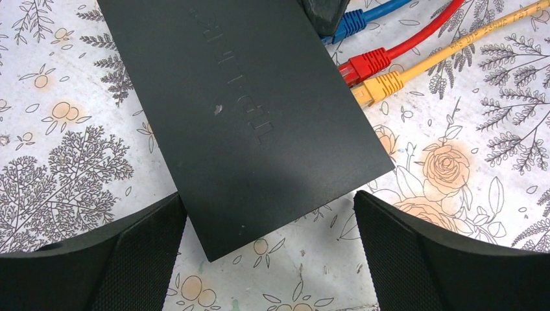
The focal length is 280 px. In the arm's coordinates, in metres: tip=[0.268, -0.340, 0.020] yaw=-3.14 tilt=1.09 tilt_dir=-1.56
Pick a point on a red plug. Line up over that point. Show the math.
Red plug: pixel (369, 63)
Spot straight below the gripper: (272, 193)
Gap right in the picture ≈ 0.053 m
Gap up in the picture ≈ 0.071 m
Picture right, in the arm's axes = (cos(yaw), sin(yaw)) = (cos(-3.14), sin(-3.14)) = (-1.000, -0.002)
Picture up, in the arm's axes = (-sin(yaw), cos(yaw)) = (0.002, -1.000)
Move = gap right × picture right + gap up × picture up = 0.053 × (-1.000, -0.002) + 0.071 × (0.002, -1.000) = (-0.053, -0.071) m
Goal = tip + move = (0.268, -0.340) + (-0.053, -0.071) = (0.215, -0.411) m
Distance to move = √((-0.053)² + (-0.071)²) = 0.089 m
Lined up already (within 0.02 m)? 0.089 ≥ 0.02, so no
